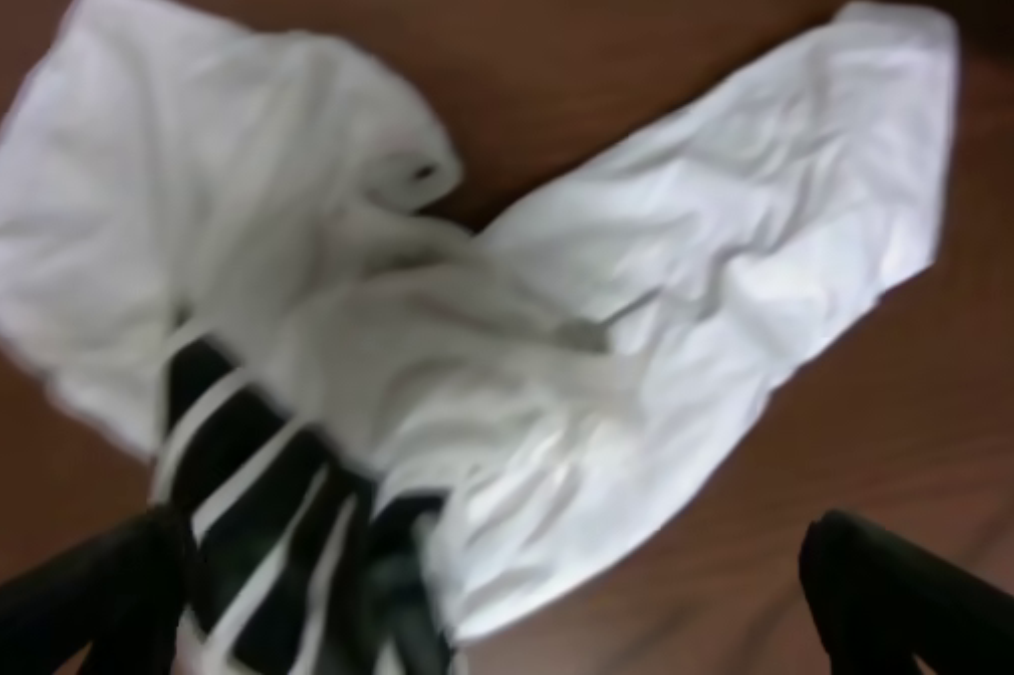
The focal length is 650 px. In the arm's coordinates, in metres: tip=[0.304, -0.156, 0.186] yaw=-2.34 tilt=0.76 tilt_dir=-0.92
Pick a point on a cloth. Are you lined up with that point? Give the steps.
Cloth: pixel (529, 370)
Where the gripper would land if lowered vertically: (443, 524)
Offset right in the picture ≈ 0.031 m
Offset up in the picture ≈ 0.057 m
Picture right, in the arm's axes = (cos(yaw), sin(yaw)) = (cos(-2.34), sin(-2.34)) = (-0.696, -0.718)
Picture up, in the arm's axes = (-sin(yaw), cos(yaw)) = (0.718, -0.696)
Move = offset right × picture right + offset up × picture up = 0.031 × (-0.696, -0.718) + 0.057 × (0.718, -0.696) = (0.019, -0.062) m
Goal = tip + move = (0.304, -0.156) + (0.019, -0.062) = (0.323, -0.218) m
Distance to move = √(0.019² + (-0.062)²) = 0.065 m
Lined up (within 0.02 m)? 0.065 ≥ 0.02, so no
